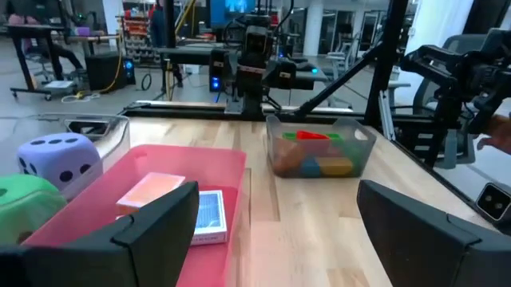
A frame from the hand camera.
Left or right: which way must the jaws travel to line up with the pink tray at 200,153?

left

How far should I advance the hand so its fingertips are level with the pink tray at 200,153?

around 30 centimetres

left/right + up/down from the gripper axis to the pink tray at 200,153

11 centimetres to the left, 10 centimetres down

